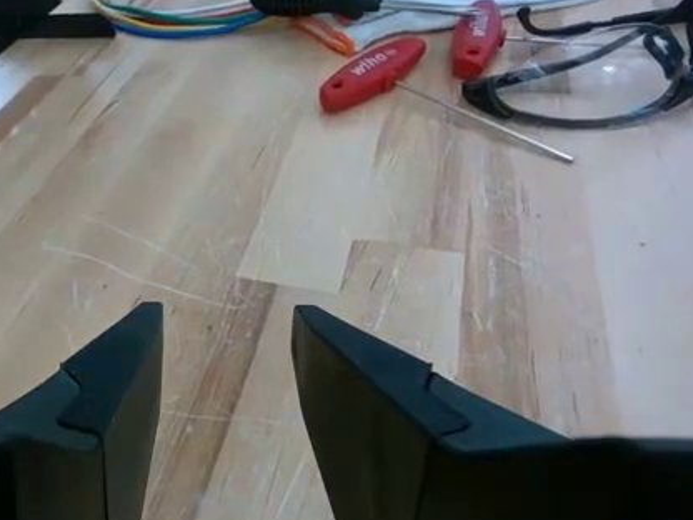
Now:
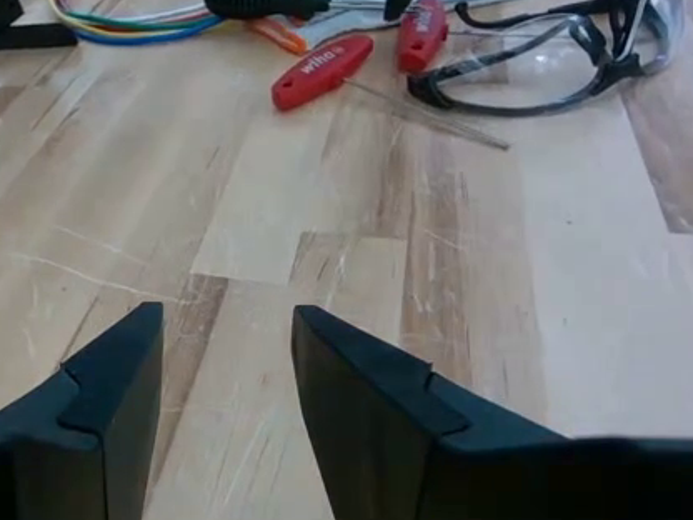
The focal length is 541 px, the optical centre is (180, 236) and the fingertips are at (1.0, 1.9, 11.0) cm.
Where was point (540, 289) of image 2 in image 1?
[611, 313]
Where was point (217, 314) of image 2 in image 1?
[265, 320]
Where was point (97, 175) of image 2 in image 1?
[137, 171]
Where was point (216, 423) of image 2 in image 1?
[266, 436]
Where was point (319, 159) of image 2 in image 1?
[370, 164]
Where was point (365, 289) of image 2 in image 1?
[421, 302]
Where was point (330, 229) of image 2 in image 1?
[383, 237]
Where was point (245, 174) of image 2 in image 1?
[292, 176]
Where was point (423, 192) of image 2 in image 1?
[482, 204]
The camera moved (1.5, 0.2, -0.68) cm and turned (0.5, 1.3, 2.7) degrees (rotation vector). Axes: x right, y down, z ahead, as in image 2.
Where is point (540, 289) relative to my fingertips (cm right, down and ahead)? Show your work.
In image 1: (611, 313)
Lens distortion: small
With the camera's turn undone = (611, 313) rotated by (-0.5, -1.3, -2.7) degrees = (595, 297)
Shift in x = 595 − 540 = 55 px
Pixels from centre = 595 − 180 = 415 px
Depth = (focal length × move right − pixels from centre × move ahead) / shift = (541 × 1.5 − 415 × (-0.68)) / 55 = (811.5 − (-282.2)) / 55 = 1093.7 / 55 = 19.9 cm
Right of the camera = (x − centre x) × depth / focal length = (540 − 180) × 19.9 / 541 = 13.2 cm
Down from the camera = (y − centre y) × depth / focal length = (289 − 236) × 19.9 / 541 = 1.9 cm
From the fingertips = (right, down, depth) − fingertips = (13.2, 1.9, 19.9) − (1.0, 1.9, 11.0) = (12.2, 0.0, 8.9) cm
If I closed now, would that point be between the fingertips? no
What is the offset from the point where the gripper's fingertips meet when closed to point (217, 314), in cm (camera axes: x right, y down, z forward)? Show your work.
In image 1: (265, 320)
Lens distortion: small
With the camera's turn undone = (265, 320) rotated by (-0.5, -1.3, -2.7) degrees = (257, 321)
Shift in x = 257 − 217 = 40 px
Pixels from centre = 257 − 180 = 77 px
Depth = (focal length × move right − pixels from centre × move ahead) / shift = (541 × 1.5 − 77 × (-0.68)) / 40 = (811.5 − (-52.36)) / 40 = 863.86 / 40 = 21.6 cm
Right of the camera = (x − centre x) × depth / focal length = (217 − 180) × 21.6 / 541 = 1.5 cm
Down from the camera = (y − centre y) × depth / focal length = (314 − 236) × 21.6 / 541 = 3.1 cm
From the fingertips = (right, down, depth) − fingertips = (1.5, 3.1, 21.6) − (1.0, 1.9, 11.0) = (0.5, 1.2, 10.6) cm
If I closed now, would that point be between the fingertips? no
